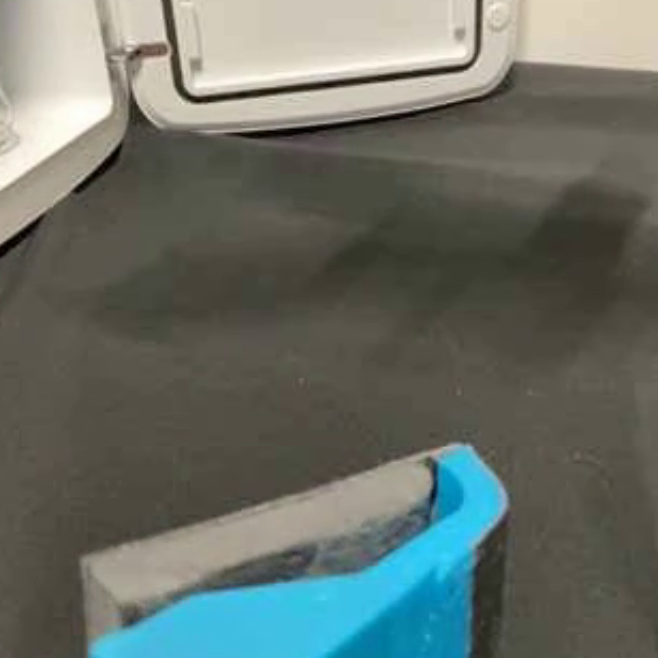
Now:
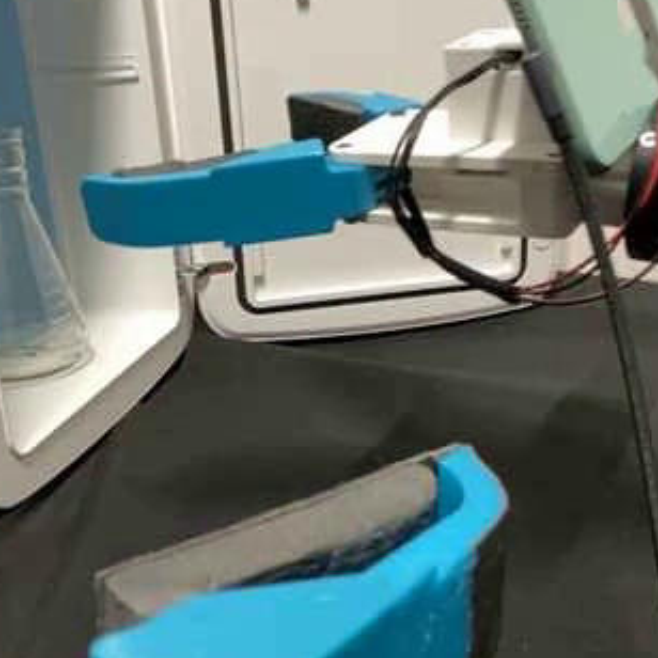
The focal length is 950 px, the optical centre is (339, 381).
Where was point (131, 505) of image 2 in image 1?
[61, 283]
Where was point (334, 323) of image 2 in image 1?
[280, 113]
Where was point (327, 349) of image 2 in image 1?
[274, 141]
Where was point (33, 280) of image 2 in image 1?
out of view
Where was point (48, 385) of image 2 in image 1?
out of view
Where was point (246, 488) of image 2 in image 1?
[184, 265]
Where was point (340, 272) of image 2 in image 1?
[285, 56]
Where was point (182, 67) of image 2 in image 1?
out of view
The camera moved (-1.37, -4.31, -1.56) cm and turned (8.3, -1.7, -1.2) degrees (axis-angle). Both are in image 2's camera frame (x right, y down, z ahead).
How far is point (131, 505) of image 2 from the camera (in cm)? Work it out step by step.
Same point in image 1: (61, 283)
Lens distortion: small
Without the rotation = (61, 283) rotated by (-8.3, 1.7, 1.2) degrees = (93, 416)
Parallax in y = 416 - 505 = -89 px
Pixels from centre = 416 - 381 = 35 px
Depth = (focal length * move down - pixels from centre * move ahead) / parallax = (950 * (-4.31) - 35 * (-1.56)) / (-89) = (-4094.5 - (-54.6)) / (-89) = -4039.9 / (-89) = 45.4 cm
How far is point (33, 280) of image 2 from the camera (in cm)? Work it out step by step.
Same point in image 1: out of view, so can't triangulate
Estimated depth: about 53.9 cm
